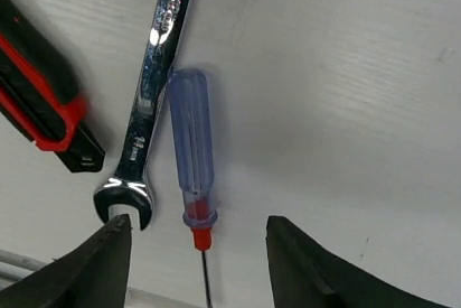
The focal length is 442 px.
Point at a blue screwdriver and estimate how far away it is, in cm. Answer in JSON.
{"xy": [191, 139], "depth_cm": 17.8}
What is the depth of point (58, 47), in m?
0.175
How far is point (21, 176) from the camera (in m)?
0.209
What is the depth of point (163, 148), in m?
0.191
